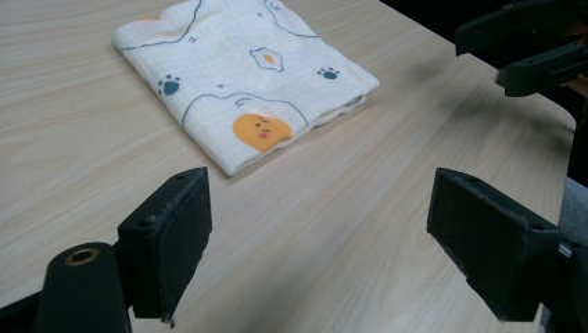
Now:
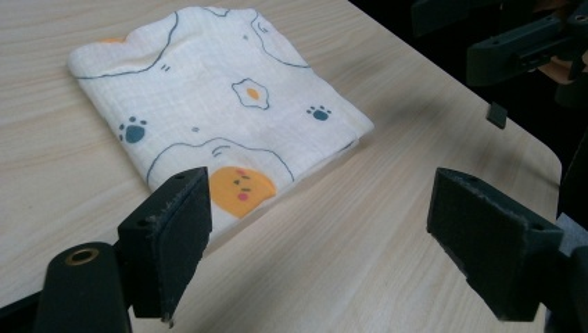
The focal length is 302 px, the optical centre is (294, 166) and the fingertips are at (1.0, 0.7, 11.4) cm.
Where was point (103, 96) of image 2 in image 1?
[143, 61]
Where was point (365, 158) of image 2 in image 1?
[373, 113]
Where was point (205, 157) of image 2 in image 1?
[230, 106]
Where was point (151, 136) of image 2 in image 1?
[185, 88]
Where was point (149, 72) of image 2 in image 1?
[179, 43]
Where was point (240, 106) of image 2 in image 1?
[258, 68]
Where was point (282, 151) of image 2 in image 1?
[296, 101]
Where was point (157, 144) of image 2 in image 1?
[189, 95]
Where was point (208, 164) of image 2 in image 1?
[233, 111]
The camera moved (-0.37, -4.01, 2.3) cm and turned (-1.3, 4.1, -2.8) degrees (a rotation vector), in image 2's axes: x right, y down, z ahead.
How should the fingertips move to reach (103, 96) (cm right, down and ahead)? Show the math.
Same point in image 1: (143, 61)
Lens distortion: small
Without the rotation = (143, 61) rotated by (1.3, -4.1, 2.8) degrees = (119, 41)
Shift in y = 41 - 96 = -55 px
Pixels from centre = 41 - 166 = -125 px
Depth = (focal length × move down - pixels from centre × move ahead) / shift = (302 × (-4.01) - (-125) × 2.3) / (-55) = (-1211.02 - (-287.5)) / (-55) = -923.52 / (-55) = 16.8 cm
Right of the camera = (x - centre x) × depth / focal length = (103 - 294) × 16.8 / 302 = -10.6 cm
Down from the camera = (y - centre y) × depth / focal length = (96 - 166) × 16.8 / 302 = -3.9 cm
Offset = (right, down, depth) - fingertips = (-10.6, -3.9, 16.8) - (1.0, 0.7, 11.4) = (-11.6, -4.6, 5.4) cm
Would closing now pinch that exact spot? no
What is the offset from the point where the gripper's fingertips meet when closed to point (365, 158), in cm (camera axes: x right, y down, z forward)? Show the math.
Same point in image 1: (373, 113)
Lens distortion: small
Without the rotation = (373, 113) rotated by (1.3, -4.1, 2.8) degrees = (353, 110)
Shift in y = 110 - 158 = -48 px
Pixels from centre = 110 - 166 = -56 px
Depth = (focal length × move down - pixels from centre × move ahead) / shift = (302 × (-4.01) - (-56) × 2.3) / (-48) = (-1211.02 - (-128.8)) / (-48) = -1082.22 / (-48) = 22.5 cm
Right of the camera = (x - centre x) × depth / focal length = (365 - 294) × 22.5 / 302 = 5.3 cm
Down from the camera = (y - centre y) × depth / focal length = (158 - 166) × 22.5 / 302 = -0.6 cm
Offset = (right, down, depth) - fingertips = (5.3, -0.6, 22.5) - (1.0, 0.7, 11.4) = (4.3, -1.3, 11.1) cm
Would closing now pinch that exact spot? no
